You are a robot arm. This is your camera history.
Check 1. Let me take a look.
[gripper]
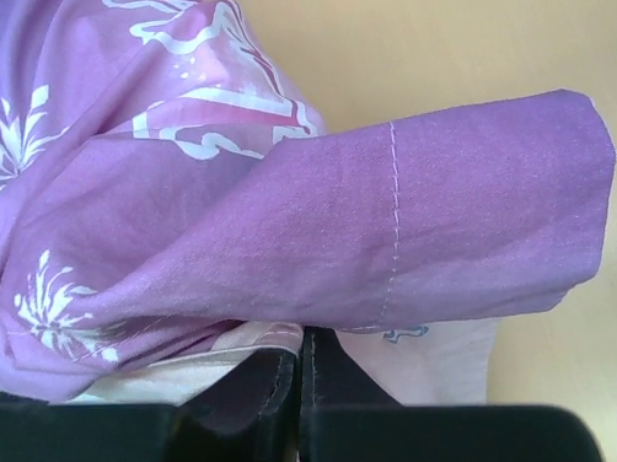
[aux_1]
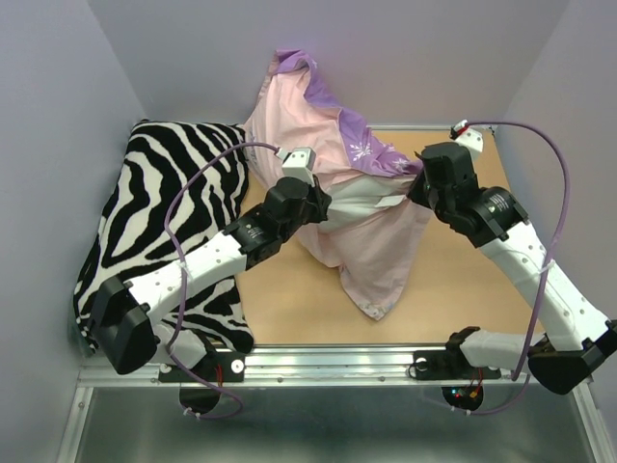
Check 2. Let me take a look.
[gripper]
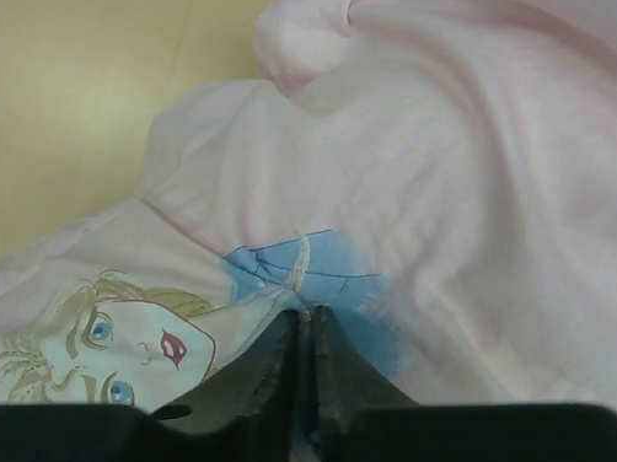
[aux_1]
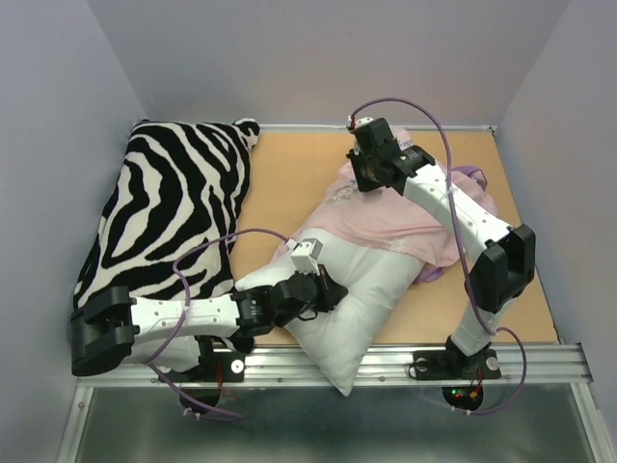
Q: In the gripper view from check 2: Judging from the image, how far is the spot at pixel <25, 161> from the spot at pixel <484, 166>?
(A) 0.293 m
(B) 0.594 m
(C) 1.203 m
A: A
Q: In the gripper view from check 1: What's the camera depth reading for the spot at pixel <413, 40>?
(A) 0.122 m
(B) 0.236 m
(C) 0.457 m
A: C
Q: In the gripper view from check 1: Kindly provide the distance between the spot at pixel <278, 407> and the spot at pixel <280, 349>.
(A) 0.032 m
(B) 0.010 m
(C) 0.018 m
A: A
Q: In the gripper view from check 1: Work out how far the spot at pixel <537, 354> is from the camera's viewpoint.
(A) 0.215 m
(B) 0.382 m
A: B
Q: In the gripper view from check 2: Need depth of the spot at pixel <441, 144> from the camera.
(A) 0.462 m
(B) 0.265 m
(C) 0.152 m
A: C
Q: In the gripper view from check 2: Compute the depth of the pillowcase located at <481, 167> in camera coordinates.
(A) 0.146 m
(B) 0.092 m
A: A
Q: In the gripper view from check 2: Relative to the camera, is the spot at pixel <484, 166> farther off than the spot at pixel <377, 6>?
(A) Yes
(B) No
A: B
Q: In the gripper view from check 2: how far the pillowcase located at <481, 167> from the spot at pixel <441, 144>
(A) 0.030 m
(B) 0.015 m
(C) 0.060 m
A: B
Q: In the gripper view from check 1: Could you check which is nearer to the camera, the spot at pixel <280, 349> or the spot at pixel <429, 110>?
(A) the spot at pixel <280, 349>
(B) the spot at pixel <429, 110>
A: A
